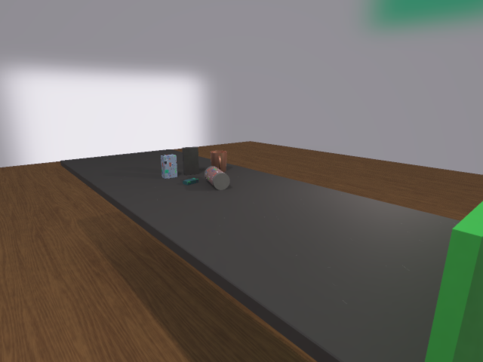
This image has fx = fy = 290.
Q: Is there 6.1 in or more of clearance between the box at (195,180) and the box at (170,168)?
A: no
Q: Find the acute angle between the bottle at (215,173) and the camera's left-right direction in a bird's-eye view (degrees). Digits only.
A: 69
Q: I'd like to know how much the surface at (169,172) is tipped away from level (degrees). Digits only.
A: 90
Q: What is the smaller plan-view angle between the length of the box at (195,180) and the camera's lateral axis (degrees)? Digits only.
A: 51
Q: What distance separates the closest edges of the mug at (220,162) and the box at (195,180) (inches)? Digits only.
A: 6.5
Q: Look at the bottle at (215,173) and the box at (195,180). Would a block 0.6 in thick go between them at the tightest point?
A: yes
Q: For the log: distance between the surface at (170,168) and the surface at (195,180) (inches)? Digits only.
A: 5.8
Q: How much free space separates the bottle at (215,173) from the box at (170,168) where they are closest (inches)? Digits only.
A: 5.0
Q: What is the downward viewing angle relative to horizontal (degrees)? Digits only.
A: 15
